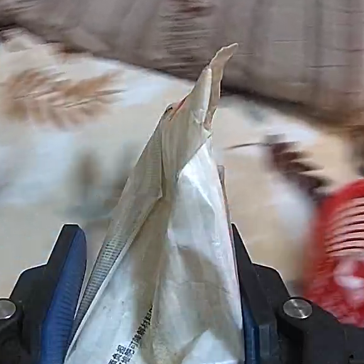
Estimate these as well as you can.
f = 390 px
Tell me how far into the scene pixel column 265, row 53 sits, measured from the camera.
440mm
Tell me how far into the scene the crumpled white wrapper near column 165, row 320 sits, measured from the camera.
85mm
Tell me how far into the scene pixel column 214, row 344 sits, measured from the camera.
81mm
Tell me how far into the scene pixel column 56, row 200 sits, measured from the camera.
302mm
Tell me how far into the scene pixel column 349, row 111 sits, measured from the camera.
436mm
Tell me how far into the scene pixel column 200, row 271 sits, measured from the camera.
88mm
